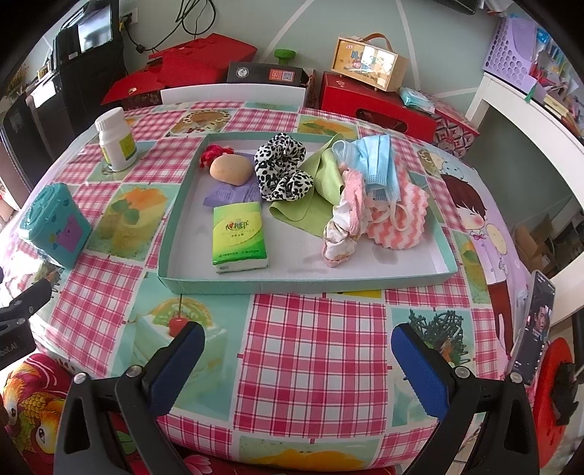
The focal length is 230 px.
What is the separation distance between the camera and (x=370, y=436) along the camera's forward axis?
13.4cm

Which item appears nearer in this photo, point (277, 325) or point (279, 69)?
point (277, 325)

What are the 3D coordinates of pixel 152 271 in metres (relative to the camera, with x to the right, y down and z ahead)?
(-0.144, 0.014, 0.193)

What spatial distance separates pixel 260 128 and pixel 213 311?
0.320 meters

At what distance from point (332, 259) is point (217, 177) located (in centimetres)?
15.3

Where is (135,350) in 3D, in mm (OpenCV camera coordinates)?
(-141, 82, 148)

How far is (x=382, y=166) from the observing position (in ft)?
0.712

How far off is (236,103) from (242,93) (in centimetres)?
7.4

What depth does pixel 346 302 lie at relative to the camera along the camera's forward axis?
200mm

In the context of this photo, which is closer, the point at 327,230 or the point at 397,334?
the point at 397,334

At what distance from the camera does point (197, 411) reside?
0.132 m

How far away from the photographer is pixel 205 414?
0.432ft

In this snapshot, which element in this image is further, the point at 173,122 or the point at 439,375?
the point at 173,122

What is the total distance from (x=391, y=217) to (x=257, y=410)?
21.5cm

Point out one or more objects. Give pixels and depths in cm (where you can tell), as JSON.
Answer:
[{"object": "blue face mask", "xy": [372, 160], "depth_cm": 22.3}, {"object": "white pill bottle", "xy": [115, 140]}, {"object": "teal plastic box", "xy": [54, 227]}, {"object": "phone", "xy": [534, 325]}, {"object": "red scrunchie", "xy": [214, 151], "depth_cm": 25.2}, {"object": "green tissue pack", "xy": [239, 235], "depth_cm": 19.2}]

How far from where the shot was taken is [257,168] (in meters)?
0.224

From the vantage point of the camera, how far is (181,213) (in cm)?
21.4

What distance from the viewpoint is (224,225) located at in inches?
7.73
